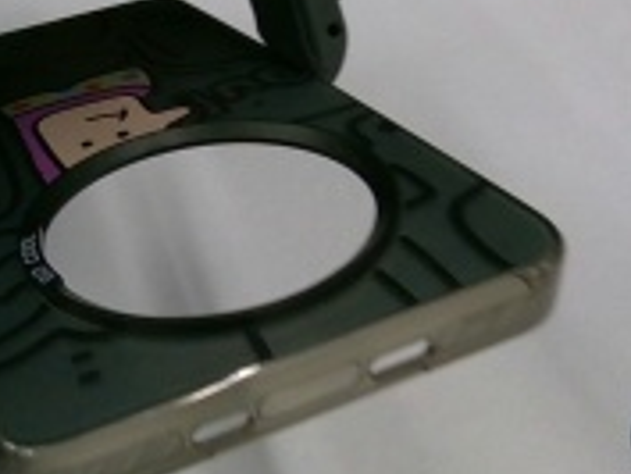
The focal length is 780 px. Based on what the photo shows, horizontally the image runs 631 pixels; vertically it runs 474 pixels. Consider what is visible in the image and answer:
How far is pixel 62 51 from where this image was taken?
0.177m

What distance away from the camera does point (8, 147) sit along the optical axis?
137 mm

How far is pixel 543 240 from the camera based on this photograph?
0.107 metres

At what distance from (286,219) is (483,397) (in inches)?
3.59

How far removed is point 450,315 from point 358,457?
128 millimetres

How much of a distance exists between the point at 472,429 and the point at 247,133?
12.5cm

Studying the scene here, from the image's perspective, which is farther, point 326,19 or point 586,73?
point 586,73

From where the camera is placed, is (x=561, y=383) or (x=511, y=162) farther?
(x=511, y=162)

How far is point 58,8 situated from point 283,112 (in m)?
0.272

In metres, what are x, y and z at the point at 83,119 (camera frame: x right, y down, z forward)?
(-0.045, -0.023, 0.146)

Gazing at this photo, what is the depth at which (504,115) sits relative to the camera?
320 millimetres

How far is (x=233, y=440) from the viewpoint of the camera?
0.294 feet

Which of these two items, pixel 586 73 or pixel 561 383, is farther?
pixel 586 73

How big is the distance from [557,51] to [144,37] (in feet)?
0.731

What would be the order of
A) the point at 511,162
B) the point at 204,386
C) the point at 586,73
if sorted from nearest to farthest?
the point at 204,386 → the point at 511,162 → the point at 586,73

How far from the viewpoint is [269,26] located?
6.78 inches

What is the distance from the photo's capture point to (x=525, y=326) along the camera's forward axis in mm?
105

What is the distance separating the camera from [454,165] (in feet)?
0.403

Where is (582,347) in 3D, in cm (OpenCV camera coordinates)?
(7.9, 3.3, 24.6)

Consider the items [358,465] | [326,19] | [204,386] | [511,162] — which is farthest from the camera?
[511,162]

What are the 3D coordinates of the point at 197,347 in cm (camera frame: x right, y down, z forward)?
(-1.4, 1.3, 9.1)

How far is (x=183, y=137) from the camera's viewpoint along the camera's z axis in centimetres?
13.8
